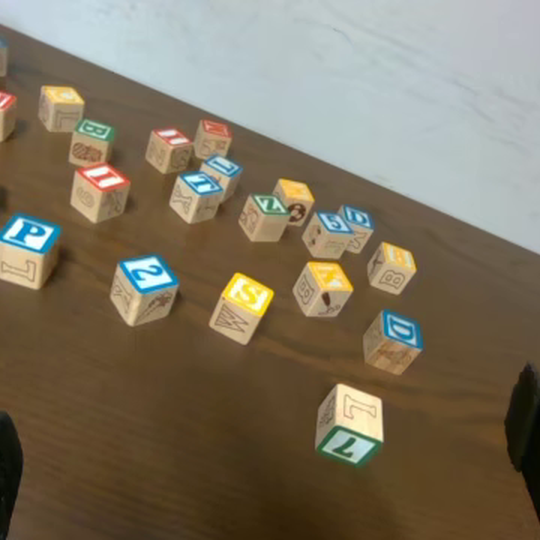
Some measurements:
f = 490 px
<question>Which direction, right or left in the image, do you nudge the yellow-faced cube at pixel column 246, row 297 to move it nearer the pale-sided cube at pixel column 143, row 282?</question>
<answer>left</answer>
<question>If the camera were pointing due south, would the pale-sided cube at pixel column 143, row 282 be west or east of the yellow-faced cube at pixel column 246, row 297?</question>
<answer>east</answer>
